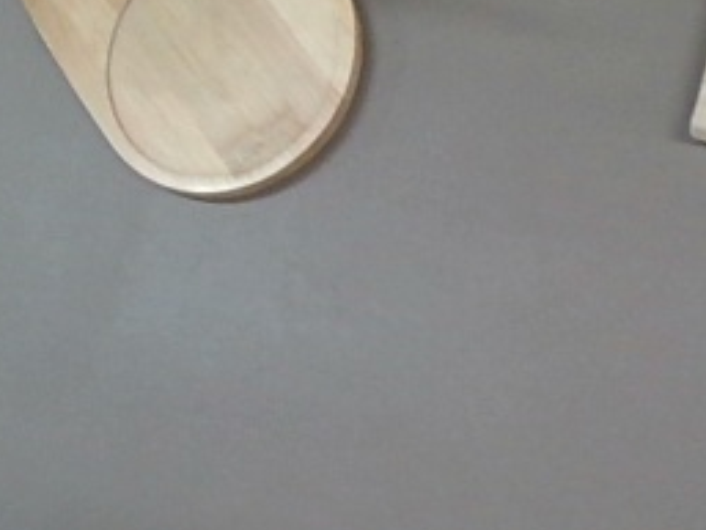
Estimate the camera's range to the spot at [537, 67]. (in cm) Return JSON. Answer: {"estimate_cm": 49.2}
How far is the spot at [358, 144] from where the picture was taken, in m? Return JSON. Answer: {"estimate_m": 0.512}
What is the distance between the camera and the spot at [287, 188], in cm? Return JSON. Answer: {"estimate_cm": 51.9}
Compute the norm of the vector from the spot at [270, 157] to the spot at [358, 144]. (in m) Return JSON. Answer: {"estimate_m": 0.041}
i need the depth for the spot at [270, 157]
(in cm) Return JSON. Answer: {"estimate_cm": 51.3}
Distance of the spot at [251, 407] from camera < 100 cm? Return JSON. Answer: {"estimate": true}
